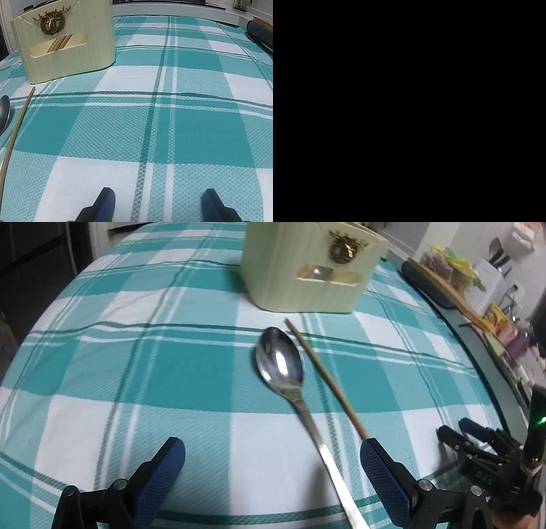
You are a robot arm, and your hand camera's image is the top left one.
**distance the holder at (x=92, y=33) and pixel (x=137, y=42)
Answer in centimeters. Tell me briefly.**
Straight-line distance, the holder at (x=92, y=33) to pixel (x=137, y=42): 15.0 cm.

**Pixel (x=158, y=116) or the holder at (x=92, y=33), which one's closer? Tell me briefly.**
Between the holder at (x=92, y=33) and pixel (x=158, y=116), the one more in the foreground is pixel (x=158, y=116).

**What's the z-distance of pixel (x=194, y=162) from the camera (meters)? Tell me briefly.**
The distance between the lens and pixel (x=194, y=162) is 0.130 m.

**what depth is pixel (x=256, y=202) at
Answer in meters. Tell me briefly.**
The distance between the lens and pixel (x=256, y=202) is 0.095 m.

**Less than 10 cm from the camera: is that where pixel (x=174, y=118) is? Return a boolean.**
false

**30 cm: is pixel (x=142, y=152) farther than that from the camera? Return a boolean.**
false

